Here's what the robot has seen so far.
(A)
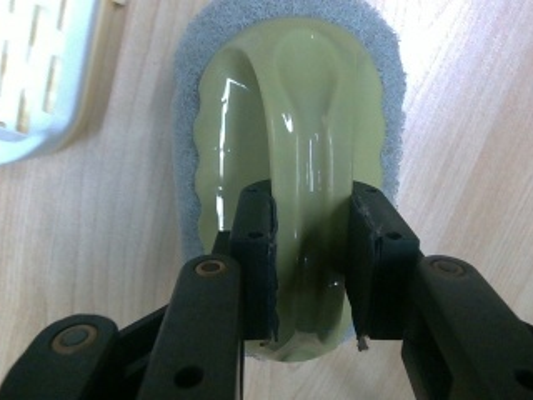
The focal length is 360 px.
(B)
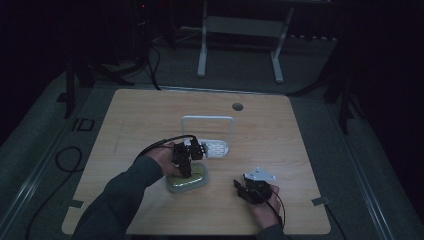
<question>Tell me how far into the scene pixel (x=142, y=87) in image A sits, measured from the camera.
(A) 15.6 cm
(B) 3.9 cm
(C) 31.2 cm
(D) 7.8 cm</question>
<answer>(A)</answer>
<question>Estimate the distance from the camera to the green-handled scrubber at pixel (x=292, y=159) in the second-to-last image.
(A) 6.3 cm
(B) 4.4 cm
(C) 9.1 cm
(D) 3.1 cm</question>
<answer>(C)</answer>
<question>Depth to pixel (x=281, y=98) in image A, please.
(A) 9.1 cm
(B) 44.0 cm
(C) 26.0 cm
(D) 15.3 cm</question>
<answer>(A)</answer>
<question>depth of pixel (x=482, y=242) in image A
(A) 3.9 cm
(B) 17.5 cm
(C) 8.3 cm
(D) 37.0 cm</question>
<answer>(B)</answer>
